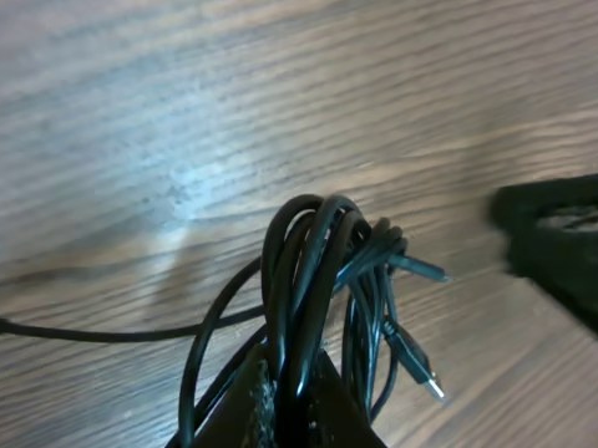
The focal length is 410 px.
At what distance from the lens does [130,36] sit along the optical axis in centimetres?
19.8

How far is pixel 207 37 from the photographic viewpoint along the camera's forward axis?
0.698 ft

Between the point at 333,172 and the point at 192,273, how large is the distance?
3.90 inches

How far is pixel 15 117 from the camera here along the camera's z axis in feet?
0.588

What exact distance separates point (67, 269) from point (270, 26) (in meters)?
0.166

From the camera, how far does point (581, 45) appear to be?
330 millimetres

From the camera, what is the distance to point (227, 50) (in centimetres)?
21.7

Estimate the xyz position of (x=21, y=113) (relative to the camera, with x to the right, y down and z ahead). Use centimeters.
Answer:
(-12.5, -5.0, 18.0)

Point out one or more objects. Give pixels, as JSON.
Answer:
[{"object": "cables", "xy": [325, 268]}]

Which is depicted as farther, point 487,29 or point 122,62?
point 487,29

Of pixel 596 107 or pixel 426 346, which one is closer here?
pixel 426 346

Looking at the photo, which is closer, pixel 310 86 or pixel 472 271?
pixel 310 86

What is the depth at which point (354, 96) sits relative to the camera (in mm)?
246

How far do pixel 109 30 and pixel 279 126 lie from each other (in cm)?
9.6

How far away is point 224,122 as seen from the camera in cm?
21.6

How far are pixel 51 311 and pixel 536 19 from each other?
377 mm

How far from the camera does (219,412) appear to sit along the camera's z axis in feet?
0.207

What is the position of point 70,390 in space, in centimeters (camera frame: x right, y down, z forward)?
(-10.7, 7.8, 18.6)
